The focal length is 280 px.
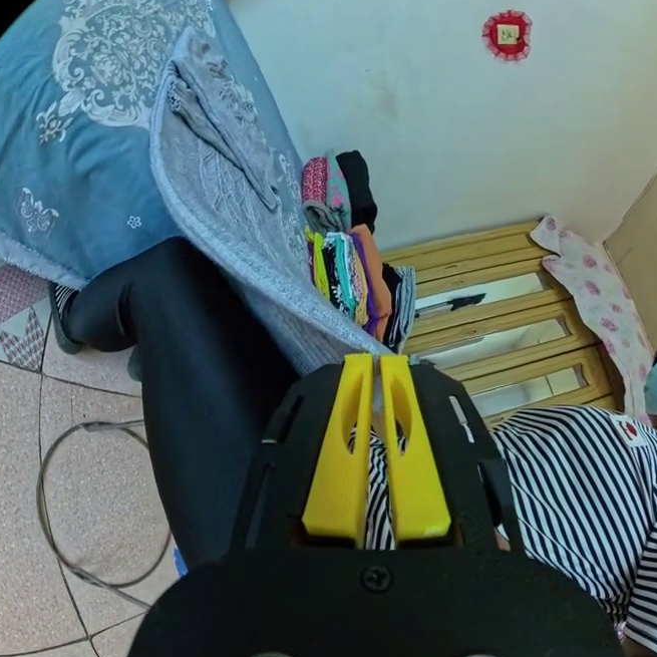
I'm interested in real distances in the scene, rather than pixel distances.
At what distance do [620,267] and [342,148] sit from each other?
3.18 meters

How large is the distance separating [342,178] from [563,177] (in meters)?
1.80

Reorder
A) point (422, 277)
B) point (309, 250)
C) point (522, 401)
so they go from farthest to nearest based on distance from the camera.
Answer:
point (422, 277)
point (522, 401)
point (309, 250)

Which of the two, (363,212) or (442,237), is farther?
(442,237)

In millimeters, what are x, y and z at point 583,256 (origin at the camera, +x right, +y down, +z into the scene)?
(2079, -698, 1701)

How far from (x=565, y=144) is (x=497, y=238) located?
96.8 cm

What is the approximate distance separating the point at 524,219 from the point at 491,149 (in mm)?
908

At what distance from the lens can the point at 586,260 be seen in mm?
1679

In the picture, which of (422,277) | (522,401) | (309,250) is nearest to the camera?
(309,250)

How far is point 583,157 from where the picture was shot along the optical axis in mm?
1335

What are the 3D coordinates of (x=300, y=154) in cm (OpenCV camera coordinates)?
(-18.9, -98.7, 146.8)

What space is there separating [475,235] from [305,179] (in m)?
1.56

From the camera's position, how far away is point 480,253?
204.9 centimetres

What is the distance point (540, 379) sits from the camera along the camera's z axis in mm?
1616

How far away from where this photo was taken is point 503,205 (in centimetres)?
189.4

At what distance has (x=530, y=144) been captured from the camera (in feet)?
4.46

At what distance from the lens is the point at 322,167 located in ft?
4.50

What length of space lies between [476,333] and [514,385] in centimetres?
47.3

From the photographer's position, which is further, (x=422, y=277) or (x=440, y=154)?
(x=422, y=277)

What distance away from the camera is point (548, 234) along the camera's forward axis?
185.8cm

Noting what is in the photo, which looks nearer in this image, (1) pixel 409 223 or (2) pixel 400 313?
(2) pixel 400 313

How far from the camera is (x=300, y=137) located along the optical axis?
137.3 centimetres

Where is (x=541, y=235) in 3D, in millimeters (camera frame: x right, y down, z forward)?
(1737, -857, 1878)
